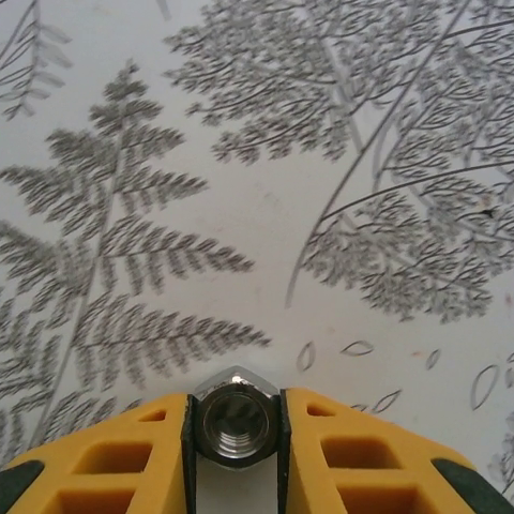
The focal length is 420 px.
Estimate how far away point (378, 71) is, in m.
0.099
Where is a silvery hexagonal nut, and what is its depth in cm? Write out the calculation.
Location: (238, 411)
Edge pixels: (236, 366), (236, 468)
Span in pixels = 468 - 366 = 102 px
Physical span ≈ 2.1 cm
Depth = focal length · physical span / span in pixels = 420 · 2.1 / 102 = 8.6 cm
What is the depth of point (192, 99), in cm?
9.7
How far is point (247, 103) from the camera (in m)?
0.098
